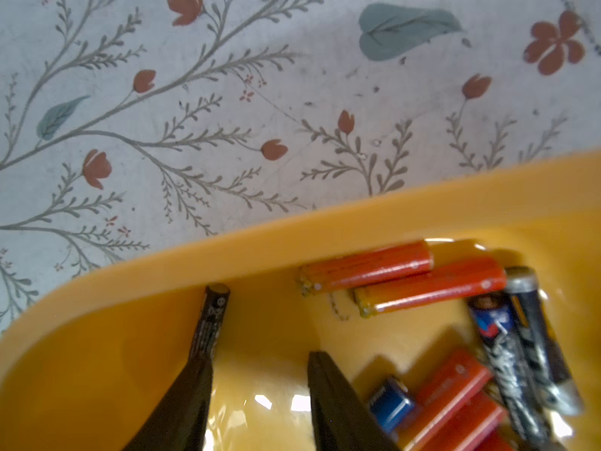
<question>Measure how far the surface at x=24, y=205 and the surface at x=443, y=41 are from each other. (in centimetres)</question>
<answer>About 18.5 cm</answer>
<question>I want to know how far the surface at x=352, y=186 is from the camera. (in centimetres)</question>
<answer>About 9.6 cm</answer>
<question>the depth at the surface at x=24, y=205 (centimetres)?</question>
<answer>About 10.3 cm</answer>
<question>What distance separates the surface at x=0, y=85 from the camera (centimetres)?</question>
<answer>About 9.9 cm</answer>
